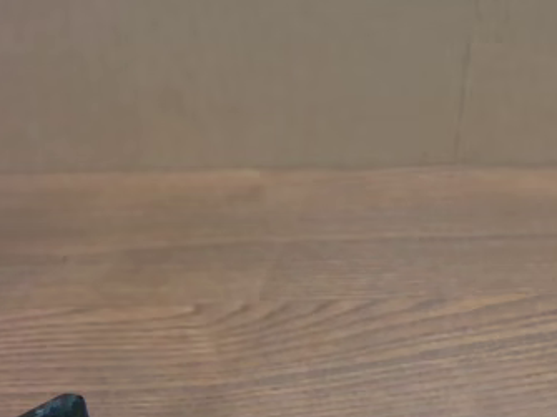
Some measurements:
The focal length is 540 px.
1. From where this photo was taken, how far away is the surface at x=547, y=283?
About 39.5 centimetres.
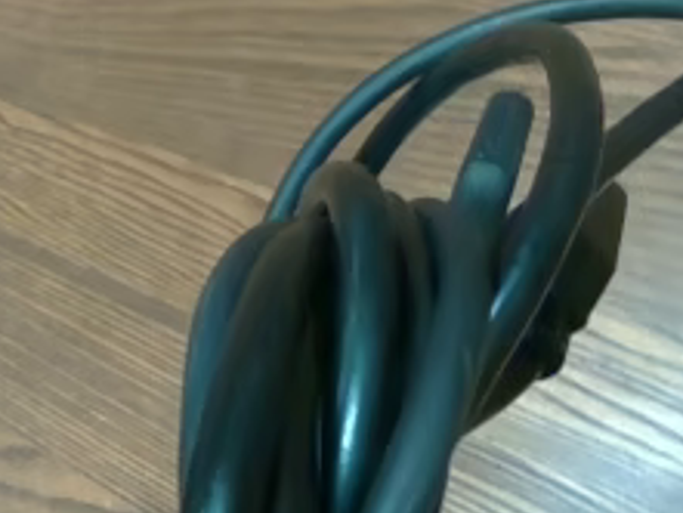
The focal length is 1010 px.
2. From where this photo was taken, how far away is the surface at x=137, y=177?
About 52.7 centimetres.
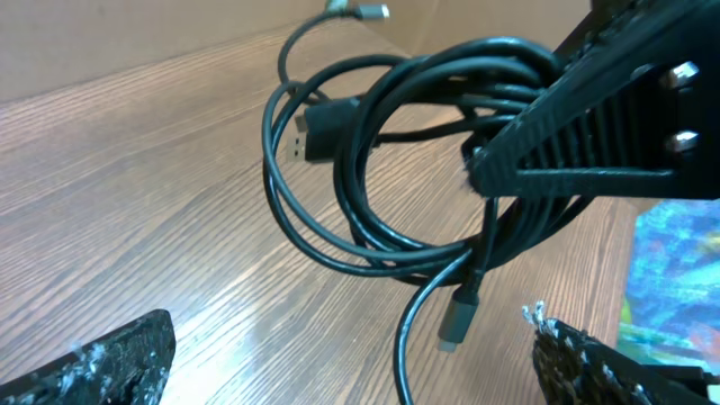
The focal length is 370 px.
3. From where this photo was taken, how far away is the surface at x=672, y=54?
About 10.0 centimetres.
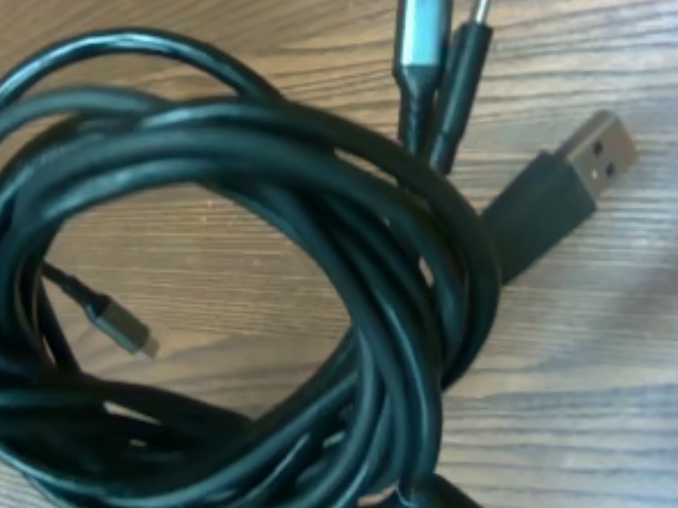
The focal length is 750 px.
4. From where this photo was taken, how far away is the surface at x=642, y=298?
About 33.5 centimetres.
